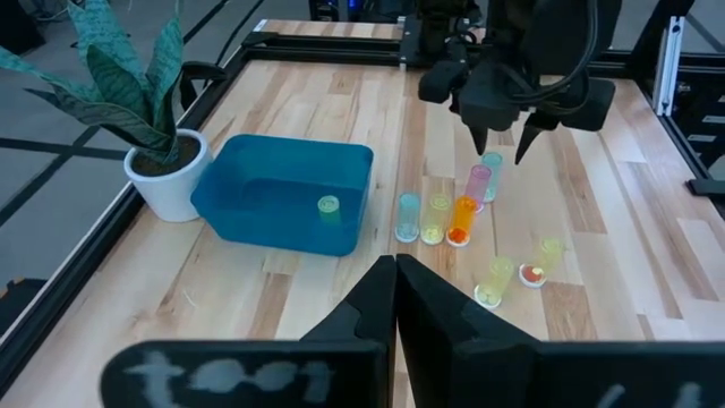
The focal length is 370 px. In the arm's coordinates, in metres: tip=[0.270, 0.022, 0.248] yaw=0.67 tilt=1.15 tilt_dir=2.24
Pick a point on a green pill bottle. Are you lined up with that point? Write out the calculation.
Green pill bottle: pixel (330, 206)
Spot straight below the gripper: below the image
Gap right in the image ≈ -0.048 m
Gap up in the image ≈ 0.209 m
Image right, in the arm's axes = (cos(yaw), sin(yaw)) = (cos(0.67), sin(0.67)) = (0.784, 0.621)
Image up, in the arm's axes = (-sin(yaw), cos(yaw)) = (-0.621, 0.784)
Move = gap right · image right + gap up · image up = -0.048 · (0.784, 0.621) + 0.209 · (-0.621, 0.784) = (-0.167, 0.134) m
New position = tip + move = (0.270, 0.022) + (-0.167, 0.134) = (0.103, 0.156) m
Length of the move = √((-0.167)² + 0.134²) = 0.214 m
Lined up (within 0.02 m)? 0.214 ≥ 0.02, so no
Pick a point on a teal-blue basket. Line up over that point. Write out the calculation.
Teal-blue basket: pixel (284, 187)
Spot straight below the gripper: below the image
Gap right in the image ≈ -0.117 m
Gap up in the image ≈ 0.301 m
Image right, in the arm's axes = (cos(yaw), sin(yaw)) = (cos(0.67), sin(0.67)) = (0.784, 0.621)
Image up, in the arm's axes = (-sin(yaw), cos(yaw)) = (-0.621, 0.784)
Move = gap right · image right + gap up · image up = -0.117 · (0.784, 0.621) + 0.301 · (-0.621, 0.784) = (-0.279, 0.163) m
New position = tip + move = (0.270, 0.022) + (-0.279, 0.163) = (-0.009, 0.185) m
Length of the move = √((-0.279)² + 0.163²) = 0.323 m
Already lined up (within 0.02 m)? 0.323 ≥ 0.02, so no
